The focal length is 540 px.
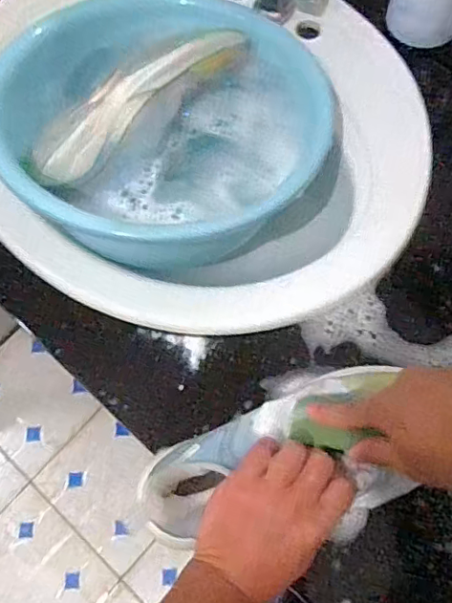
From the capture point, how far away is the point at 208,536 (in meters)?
0.39

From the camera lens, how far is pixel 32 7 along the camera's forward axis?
24.95 inches

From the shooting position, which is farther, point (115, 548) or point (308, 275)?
point (115, 548)

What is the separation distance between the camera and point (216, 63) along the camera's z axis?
55.5cm

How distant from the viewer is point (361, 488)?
0.42m

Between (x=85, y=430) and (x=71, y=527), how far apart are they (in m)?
0.21

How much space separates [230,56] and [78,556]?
1058 mm

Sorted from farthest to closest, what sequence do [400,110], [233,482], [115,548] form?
[115,548] → [400,110] → [233,482]

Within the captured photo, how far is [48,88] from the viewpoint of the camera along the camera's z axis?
58.0cm

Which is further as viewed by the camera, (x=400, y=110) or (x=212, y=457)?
(x=400, y=110)

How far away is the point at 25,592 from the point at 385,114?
1182mm

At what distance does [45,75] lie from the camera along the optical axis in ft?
1.87

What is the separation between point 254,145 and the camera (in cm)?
56.1

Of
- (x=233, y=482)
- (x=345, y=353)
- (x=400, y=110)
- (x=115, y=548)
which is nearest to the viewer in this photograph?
(x=233, y=482)

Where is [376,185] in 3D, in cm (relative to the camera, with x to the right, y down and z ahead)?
(15.0, -11.5, 54.2)

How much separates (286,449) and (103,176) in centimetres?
31.5

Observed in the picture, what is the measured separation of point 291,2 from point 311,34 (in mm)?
42

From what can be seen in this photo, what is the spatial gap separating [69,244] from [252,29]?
0.30 m

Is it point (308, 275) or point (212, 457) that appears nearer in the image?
point (212, 457)

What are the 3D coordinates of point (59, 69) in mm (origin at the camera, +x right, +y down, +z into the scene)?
(-178, -249, 587)

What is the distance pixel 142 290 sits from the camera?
20.90 inches

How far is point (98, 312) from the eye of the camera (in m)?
0.53

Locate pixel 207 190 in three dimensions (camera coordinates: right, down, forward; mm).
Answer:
(-18, -112, 552)
